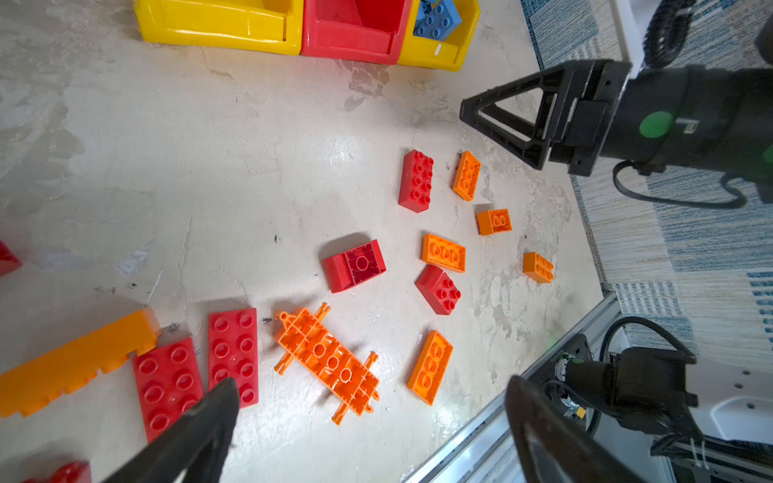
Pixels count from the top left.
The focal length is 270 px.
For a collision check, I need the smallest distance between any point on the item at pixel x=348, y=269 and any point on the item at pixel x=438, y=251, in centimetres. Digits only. 6.5
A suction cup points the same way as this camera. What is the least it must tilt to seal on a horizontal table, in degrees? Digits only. 35
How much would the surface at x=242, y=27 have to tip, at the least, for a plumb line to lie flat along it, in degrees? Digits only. 47
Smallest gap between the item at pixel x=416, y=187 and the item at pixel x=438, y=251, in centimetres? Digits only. 2.7
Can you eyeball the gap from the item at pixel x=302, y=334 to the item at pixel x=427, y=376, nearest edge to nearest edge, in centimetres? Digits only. 4.9
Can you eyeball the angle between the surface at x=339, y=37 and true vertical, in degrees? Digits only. 39
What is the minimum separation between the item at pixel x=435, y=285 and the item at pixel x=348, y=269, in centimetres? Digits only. 5.8
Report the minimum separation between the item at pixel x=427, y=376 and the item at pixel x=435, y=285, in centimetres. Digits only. 2.1
